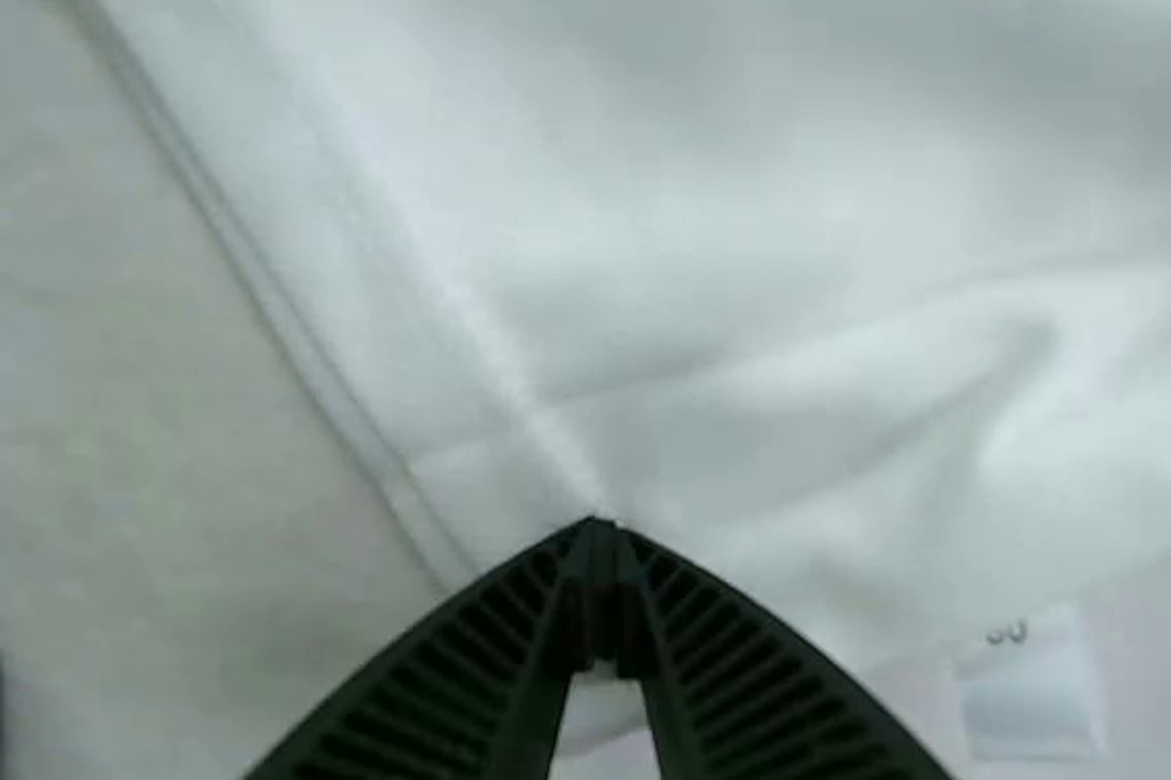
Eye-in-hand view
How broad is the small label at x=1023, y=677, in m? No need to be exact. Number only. 0.02
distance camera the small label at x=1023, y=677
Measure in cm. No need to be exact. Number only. 13
